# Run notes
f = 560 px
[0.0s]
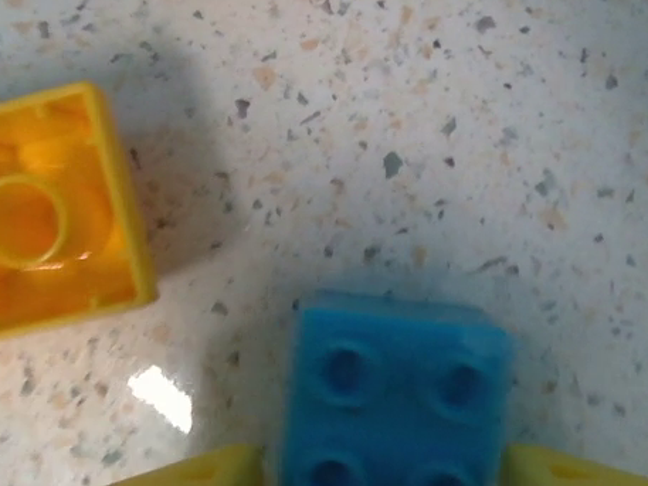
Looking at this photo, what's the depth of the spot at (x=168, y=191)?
101mm

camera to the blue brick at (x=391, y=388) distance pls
80mm

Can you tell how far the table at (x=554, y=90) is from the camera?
94mm

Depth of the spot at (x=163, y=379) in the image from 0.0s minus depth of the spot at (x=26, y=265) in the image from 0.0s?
22mm

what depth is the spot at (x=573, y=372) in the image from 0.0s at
96mm

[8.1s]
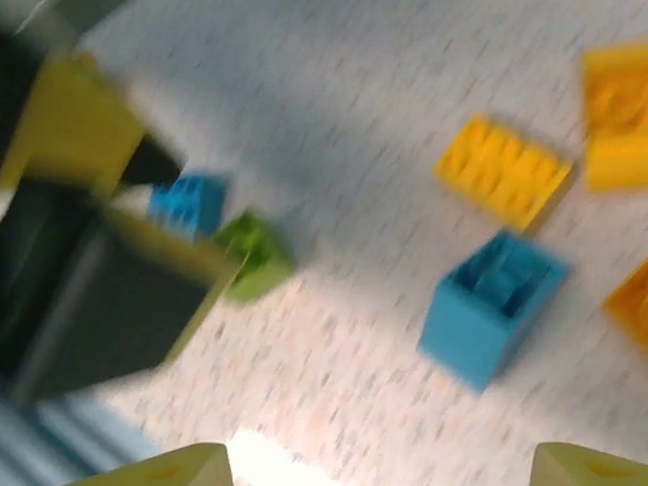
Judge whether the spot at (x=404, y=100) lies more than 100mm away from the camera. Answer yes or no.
yes

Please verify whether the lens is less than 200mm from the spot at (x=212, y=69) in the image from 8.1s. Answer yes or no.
no

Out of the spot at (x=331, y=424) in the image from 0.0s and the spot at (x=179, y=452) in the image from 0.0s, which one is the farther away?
the spot at (x=179, y=452) in the image from 0.0s

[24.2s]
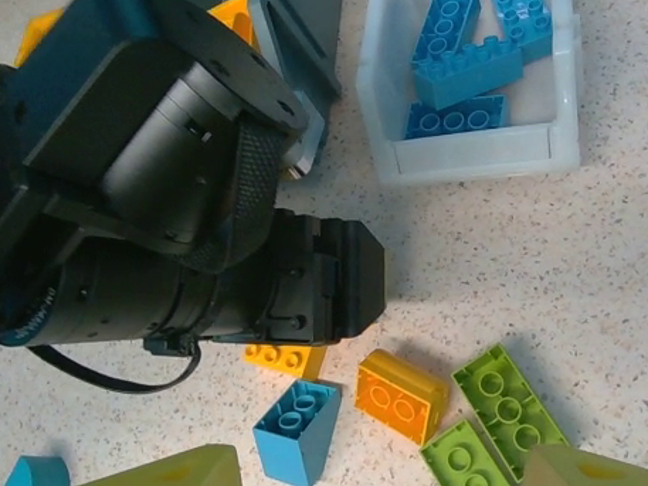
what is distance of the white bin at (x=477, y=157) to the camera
320mm

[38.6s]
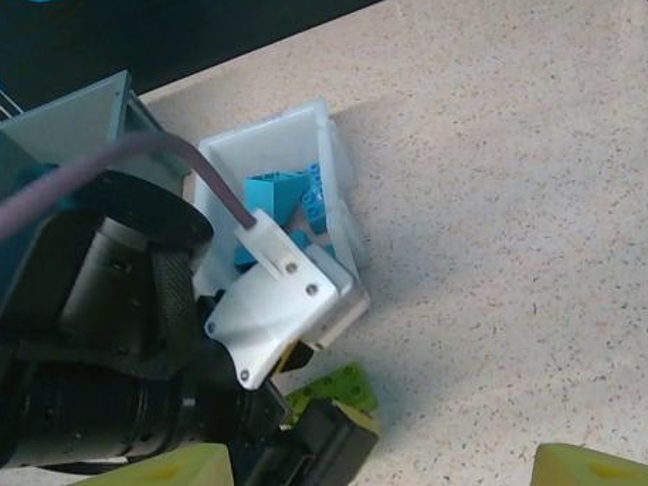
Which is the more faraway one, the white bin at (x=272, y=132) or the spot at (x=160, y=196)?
the white bin at (x=272, y=132)

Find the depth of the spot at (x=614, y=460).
76mm

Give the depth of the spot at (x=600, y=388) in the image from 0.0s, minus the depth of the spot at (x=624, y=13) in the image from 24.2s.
-257mm

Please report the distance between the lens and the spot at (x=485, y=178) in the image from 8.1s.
220mm

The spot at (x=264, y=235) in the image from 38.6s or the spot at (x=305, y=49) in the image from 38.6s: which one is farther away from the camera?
the spot at (x=305, y=49) in the image from 38.6s

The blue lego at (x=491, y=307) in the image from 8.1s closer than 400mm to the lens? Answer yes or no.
yes

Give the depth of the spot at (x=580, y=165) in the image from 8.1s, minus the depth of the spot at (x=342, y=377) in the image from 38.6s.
-167mm

